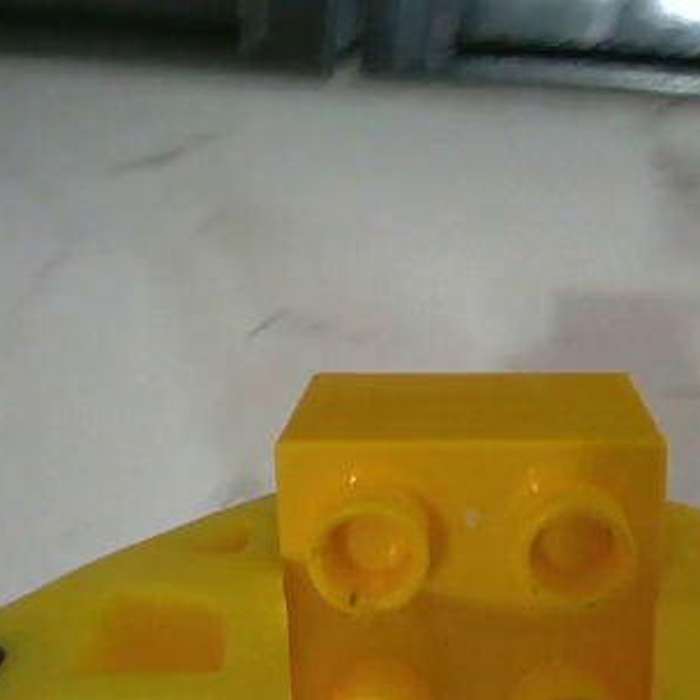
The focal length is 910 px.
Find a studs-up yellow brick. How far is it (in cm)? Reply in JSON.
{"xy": [470, 520], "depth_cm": 7.3}
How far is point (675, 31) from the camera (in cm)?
16.1
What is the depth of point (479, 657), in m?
0.07
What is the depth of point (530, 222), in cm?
19.5
